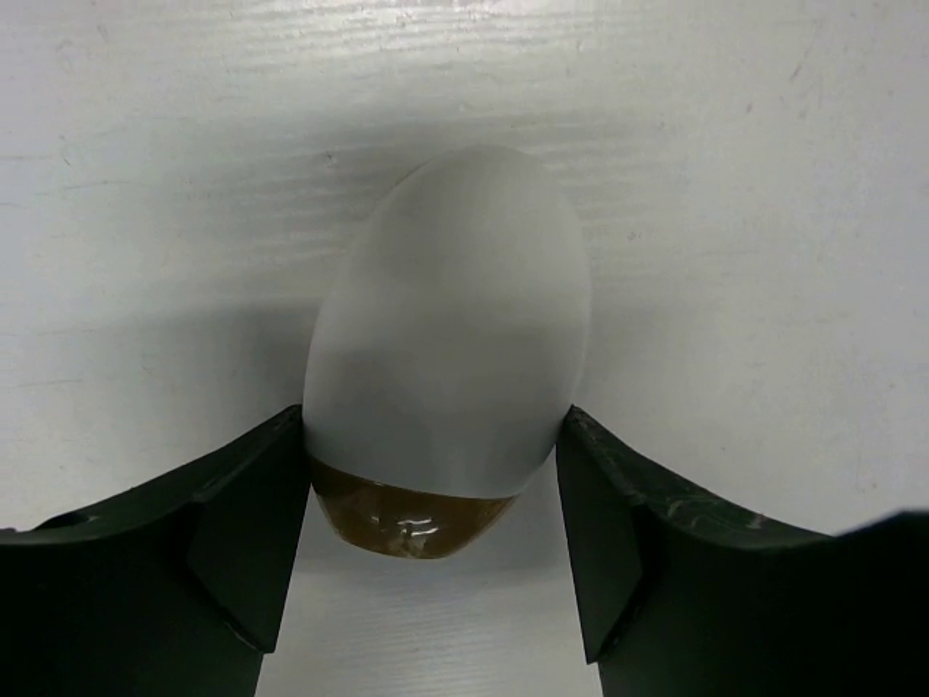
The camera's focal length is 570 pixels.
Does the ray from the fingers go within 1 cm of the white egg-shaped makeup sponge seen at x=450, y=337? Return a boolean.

False

